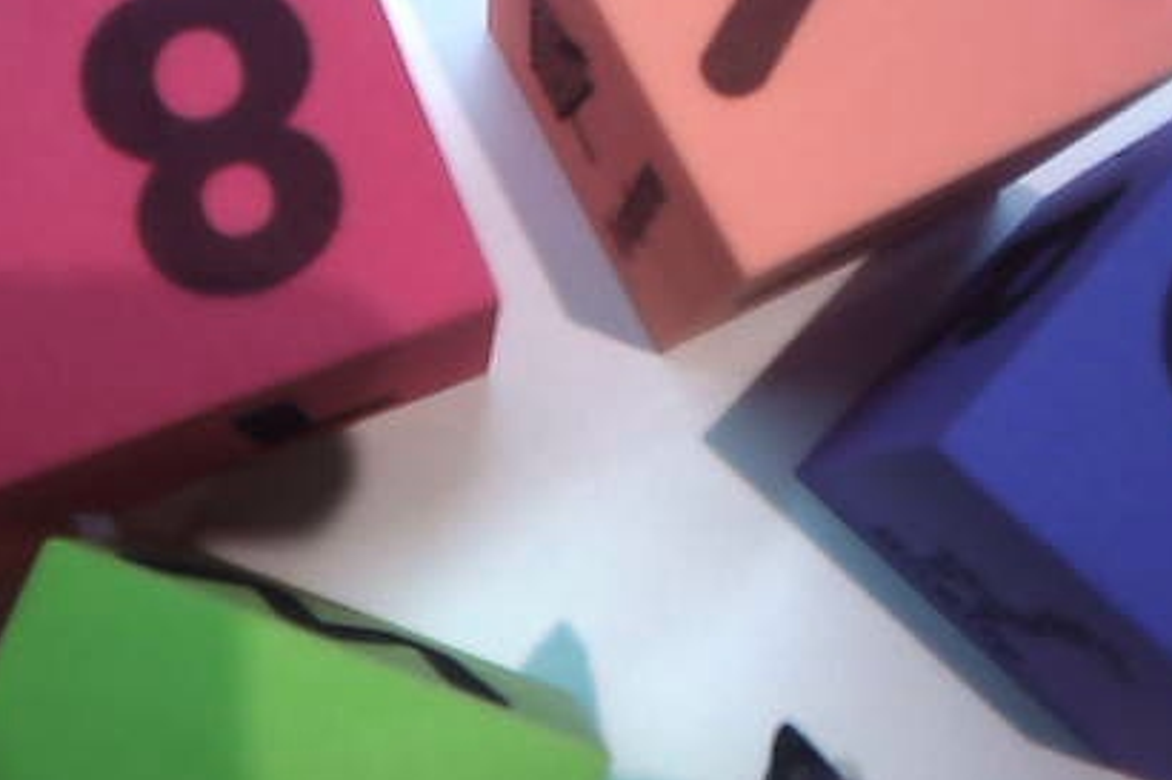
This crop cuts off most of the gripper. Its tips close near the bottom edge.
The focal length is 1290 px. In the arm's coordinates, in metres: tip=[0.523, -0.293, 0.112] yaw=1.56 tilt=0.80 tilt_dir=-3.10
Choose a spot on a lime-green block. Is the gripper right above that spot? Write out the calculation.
Lime-green block: at (270, 767)
Going straight down, the gripper lands at: (351, 758)
Offset right in the image: about -0.007 m
Offset up in the image: about -0.001 m
Image right, in the arm's axes = (cos(yaw), sin(yaw)) = (cos(1.56), sin(1.56)) = (0.011, 1.000)
Image up, in the arm's axes = (-sin(yaw), cos(yaw)) = (-1.000, 0.011)
Move = offset right * image right + offset up * image up = -0.007 * (0.011, 1.000) + (-0.001) * (-1.000, 0.011) = (0.001, -0.007) m
Target = tip + move = (0.523, -0.293) + (0.001, -0.007) = (0.524, -0.300) m
Distance to move = sqrt(0.001^2 + (-0.007)^2) = 0.007 m
Lined up (within 0.02 m)? 0.007 < 0.02, so yes
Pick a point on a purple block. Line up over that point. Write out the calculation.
Purple block: at (1121, 424)
Going straight down, the gripper lands at: (351, 758)
Offset right in the image: about 0.065 m
Offset up in the image: about 0.028 m
Image right, in the arm's axes = (cos(yaw), sin(yaw)) = (cos(1.56), sin(1.56)) = (0.011, 1.000)
Image up, in the arm's axes = (-sin(yaw), cos(yaw)) = (-1.000, 0.011)
Move = offset right * image right + offset up * image up = 0.065 * (0.011, 1.000) + 0.028 * (-1.000, 0.011) = (-0.027, 0.065) m
Target = tip + move = (0.523, -0.293) + (-0.027, 0.065) = (0.496, -0.228) m
Distance to move = sqrt((-0.027)^2 + 0.065^2) = 0.070 m
Lined up to begin with (within 0.02 m)? 0.070 >= 0.02, so no
